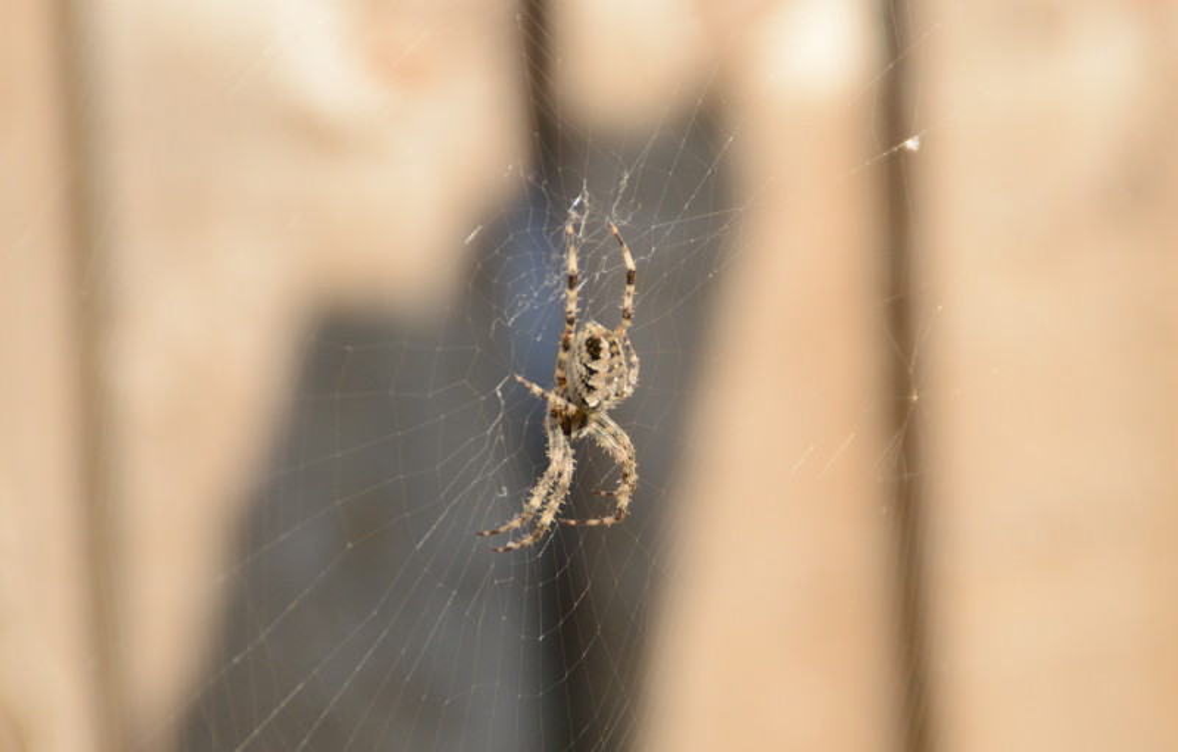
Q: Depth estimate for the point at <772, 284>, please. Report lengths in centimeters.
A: 12.6
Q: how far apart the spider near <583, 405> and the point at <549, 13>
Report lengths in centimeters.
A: 3.5
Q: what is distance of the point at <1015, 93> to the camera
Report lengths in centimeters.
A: 13.5
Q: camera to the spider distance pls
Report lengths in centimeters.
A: 12.0
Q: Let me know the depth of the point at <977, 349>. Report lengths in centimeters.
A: 13.3
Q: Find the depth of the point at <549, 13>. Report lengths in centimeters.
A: 11.6
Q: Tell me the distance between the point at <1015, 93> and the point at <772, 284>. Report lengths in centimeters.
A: 3.4
